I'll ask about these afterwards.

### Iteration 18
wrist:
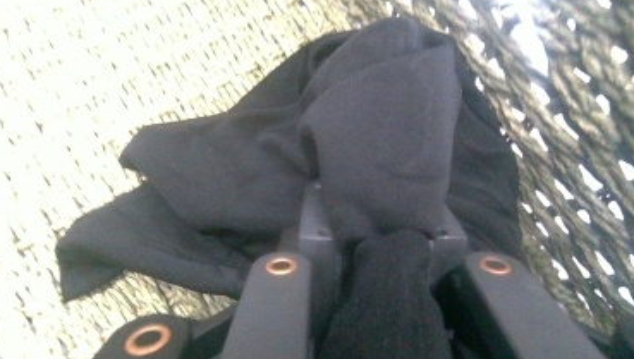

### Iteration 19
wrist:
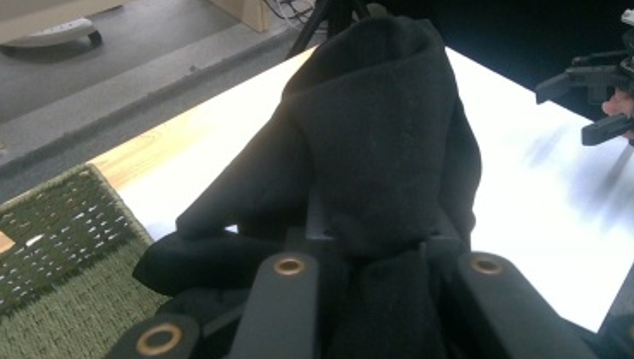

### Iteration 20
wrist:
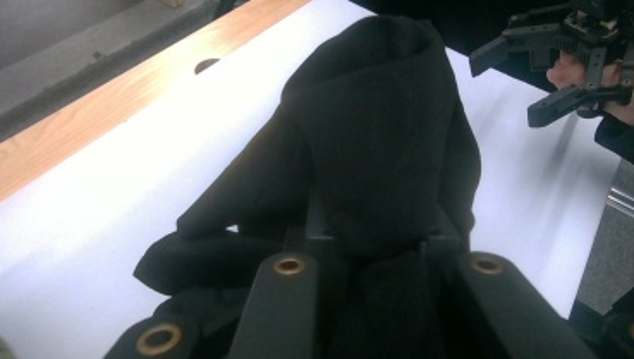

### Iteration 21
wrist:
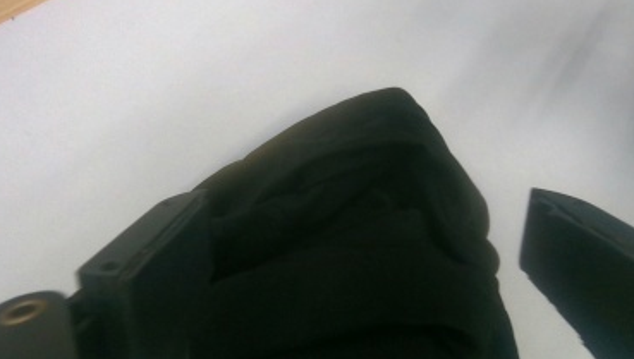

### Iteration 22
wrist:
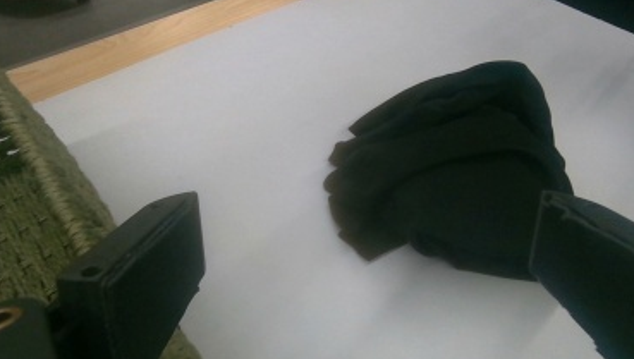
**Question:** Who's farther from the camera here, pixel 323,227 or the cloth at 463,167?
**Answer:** pixel 323,227

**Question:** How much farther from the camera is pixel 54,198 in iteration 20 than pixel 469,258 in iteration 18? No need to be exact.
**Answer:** 31 centimetres

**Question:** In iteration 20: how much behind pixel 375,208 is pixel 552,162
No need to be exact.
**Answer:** roughly 35 centimetres

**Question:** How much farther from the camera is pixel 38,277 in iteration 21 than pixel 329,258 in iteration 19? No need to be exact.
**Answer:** 11 centimetres

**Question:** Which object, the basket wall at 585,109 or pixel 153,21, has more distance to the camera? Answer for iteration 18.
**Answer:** pixel 153,21

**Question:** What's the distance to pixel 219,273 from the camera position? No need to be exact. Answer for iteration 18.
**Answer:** roughly 13 centimetres

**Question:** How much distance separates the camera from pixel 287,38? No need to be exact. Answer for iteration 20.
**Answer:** roughly 55 centimetres

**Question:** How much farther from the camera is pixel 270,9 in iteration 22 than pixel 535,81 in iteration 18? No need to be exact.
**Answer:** 38 centimetres

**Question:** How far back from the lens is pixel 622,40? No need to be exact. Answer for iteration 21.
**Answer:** roughly 32 centimetres

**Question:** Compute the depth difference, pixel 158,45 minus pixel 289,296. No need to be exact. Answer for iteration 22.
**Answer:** roughly 19 centimetres

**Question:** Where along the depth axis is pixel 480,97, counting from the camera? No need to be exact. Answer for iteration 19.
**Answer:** roughly 61 centimetres

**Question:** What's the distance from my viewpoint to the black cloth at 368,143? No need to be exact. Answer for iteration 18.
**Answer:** roughly 9 centimetres

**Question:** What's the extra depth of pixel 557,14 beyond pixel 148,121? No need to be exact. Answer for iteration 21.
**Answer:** roughly 8 centimetres

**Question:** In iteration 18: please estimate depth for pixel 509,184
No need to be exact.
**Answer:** roughly 11 centimetres

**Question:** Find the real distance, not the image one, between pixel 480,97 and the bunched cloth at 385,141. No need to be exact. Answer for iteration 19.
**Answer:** roughly 59 centimetres

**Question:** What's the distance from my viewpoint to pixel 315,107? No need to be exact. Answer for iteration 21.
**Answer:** roughly 26 centimetres

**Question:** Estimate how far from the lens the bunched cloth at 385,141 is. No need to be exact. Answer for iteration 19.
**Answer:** roughly 9 centimetres

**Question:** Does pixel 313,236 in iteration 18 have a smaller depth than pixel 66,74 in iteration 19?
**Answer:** yes

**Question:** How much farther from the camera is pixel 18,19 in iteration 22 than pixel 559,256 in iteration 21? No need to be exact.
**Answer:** 140 centimetres

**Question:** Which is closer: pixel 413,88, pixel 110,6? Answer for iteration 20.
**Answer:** pixel 413,88

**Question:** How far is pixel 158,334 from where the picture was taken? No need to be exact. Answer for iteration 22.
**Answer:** roughly 7 centimetres

